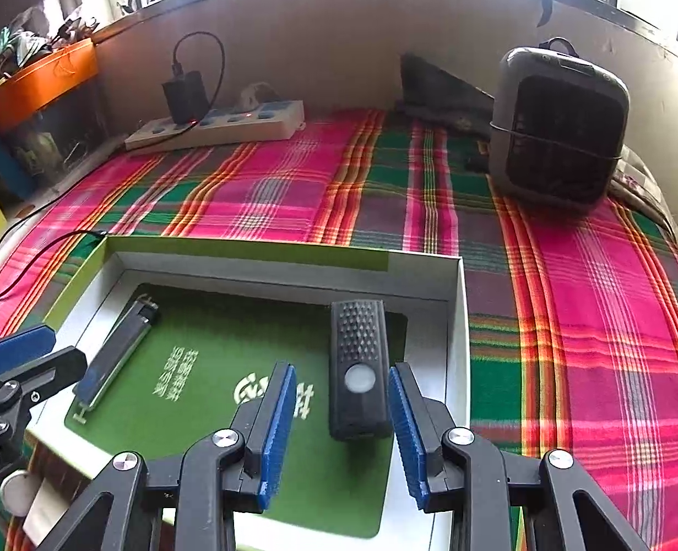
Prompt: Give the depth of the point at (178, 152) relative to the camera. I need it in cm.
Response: I'd say 38.6cm.

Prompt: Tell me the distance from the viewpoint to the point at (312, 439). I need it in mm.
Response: Around 142mm.

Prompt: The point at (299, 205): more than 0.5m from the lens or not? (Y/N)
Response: N

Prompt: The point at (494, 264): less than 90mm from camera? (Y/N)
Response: N

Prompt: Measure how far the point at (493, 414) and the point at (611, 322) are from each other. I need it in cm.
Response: 11.5cm

